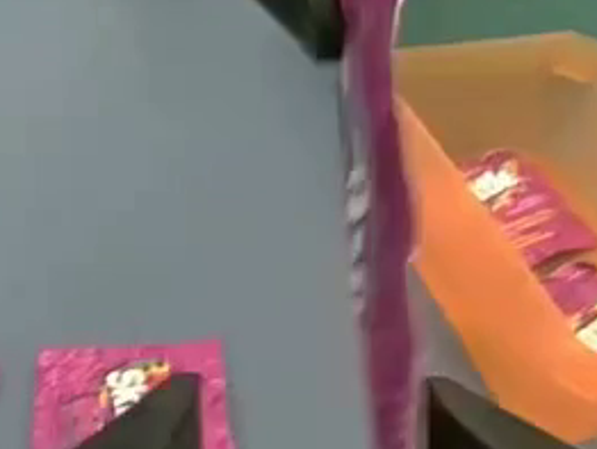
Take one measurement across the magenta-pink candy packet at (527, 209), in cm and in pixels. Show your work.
Physical size ~ 6.7 cm
Opposite edges: (481, 157), (567, 254)
Size in pixels = sqrt((567 - 481)**2 + (254 - 157)**2) = 130 px
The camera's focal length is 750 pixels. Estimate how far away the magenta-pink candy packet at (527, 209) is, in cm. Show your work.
Depth = focal length * physical size / size in pixels = 750 * 6.7 / 130 = 38.7 cm
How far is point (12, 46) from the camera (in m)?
0.432
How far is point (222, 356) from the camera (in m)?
0.300
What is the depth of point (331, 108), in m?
0.420
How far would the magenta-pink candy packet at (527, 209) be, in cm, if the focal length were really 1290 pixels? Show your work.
Depth = focal length * physical size / size in pixels = 1290 * 6.7 / 130 = 66.5 cm
